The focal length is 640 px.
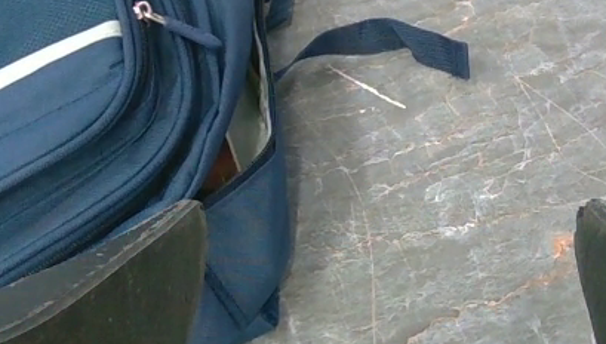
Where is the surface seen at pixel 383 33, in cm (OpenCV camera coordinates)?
(5.5, -9.5, 43.3)

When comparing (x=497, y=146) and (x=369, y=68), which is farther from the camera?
(x=369, y=68)

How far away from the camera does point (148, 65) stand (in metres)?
0.30

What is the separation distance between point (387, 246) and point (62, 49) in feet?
0.63

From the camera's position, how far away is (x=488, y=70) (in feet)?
1.33

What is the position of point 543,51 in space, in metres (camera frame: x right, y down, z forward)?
(0.159, -0.080, 0.403)

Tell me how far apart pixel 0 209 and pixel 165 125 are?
0.07m

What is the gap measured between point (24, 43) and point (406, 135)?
21.2 centimetres

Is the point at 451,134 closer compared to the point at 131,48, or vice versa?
the point at 131,48

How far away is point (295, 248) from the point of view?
1.223 feet

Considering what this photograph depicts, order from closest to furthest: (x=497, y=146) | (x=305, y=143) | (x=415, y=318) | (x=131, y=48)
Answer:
(x=131, y=48) < (x=415, y=318) < (x=497, y=146) < (x=305, y=143)

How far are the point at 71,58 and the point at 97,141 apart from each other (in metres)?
0.04

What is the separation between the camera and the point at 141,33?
30.8cm

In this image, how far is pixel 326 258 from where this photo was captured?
364 mm

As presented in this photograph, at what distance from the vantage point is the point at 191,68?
31.4 centimetres

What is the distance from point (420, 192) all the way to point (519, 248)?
0.218 feet

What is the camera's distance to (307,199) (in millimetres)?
389

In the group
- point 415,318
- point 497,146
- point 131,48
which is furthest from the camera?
point 497,146

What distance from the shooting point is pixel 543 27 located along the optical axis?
0.41m

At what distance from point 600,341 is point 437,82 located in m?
0.30

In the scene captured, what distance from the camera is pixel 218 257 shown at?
313mm

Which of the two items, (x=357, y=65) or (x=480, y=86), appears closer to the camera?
(x=480, y=86)

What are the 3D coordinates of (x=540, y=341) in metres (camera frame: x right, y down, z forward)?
(0.117, 0.084, 0.307)
